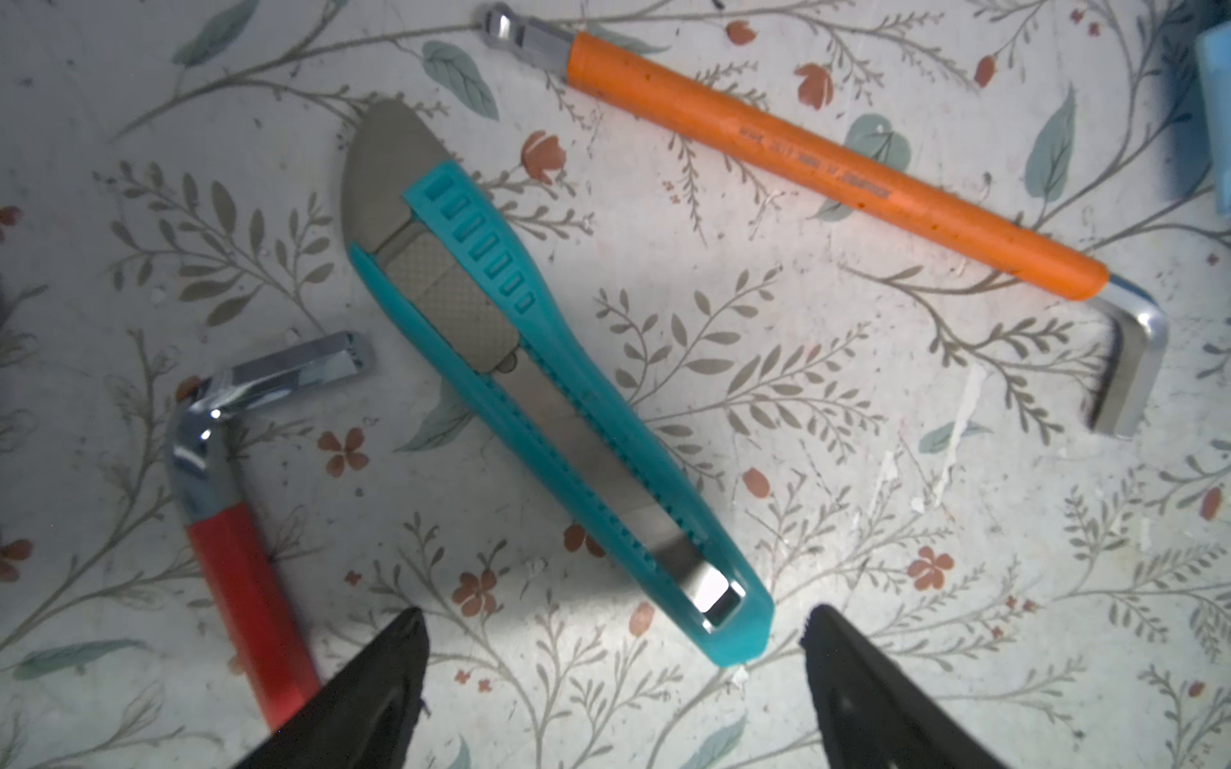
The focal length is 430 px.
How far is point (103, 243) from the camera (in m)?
0.104
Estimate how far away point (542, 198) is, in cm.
11.4
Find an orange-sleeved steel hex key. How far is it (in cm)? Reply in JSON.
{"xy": [596, 65], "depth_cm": 10.4}
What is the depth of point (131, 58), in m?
0.102
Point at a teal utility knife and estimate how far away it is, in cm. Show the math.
Location: (446, 268)
Edges: (353, 141), (736, 663)
Size in the image = √((736 - 353)² + (663 - 141)²) = 647 px
True size ≈ 15.6 cm
Depth = focal length × true size / size in the image = 430 × 15.6 / 647 = 10.4 cm
